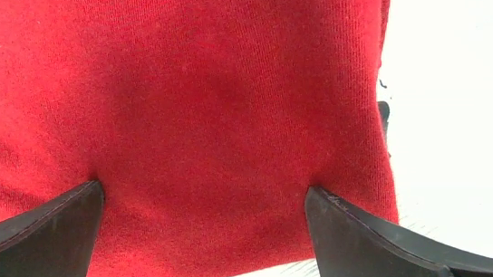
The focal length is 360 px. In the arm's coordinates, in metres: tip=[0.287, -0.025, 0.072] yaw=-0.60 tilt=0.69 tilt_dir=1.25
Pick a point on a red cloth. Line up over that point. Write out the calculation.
Red cloth: pixel (194, 73)
Going straight down, the gripper lands at: (205, 191)
Gap right in the picture ~ -0.004 m
Gap up in the picture ~ 0.050 m
Picture right, in the arm's axes = (cos(yaw), sin(yaw)) = (cos(-0.60), sin(-0.60)) = (0.825, -0.565)
Picture up, in the arm's axes = (-sin(yaw), cos(yaw)) = (0.565, 0.825)
Move = gap right * picture right + gap up * picture up = -0.004 * (0.825, -0.565) + 0.050 * (0.565, 0.825) = (0.025, 0.044) m
Target = tip + move = (0.287, -0.025) + (0.025, 0.044) = (0.312, 0.019) m
Length of the move = sqrt(0.025**2 + 0.044**2) = 0.051 m
Lined up before moving (within 0.02 m)? 0.051 >= 0.02, so no
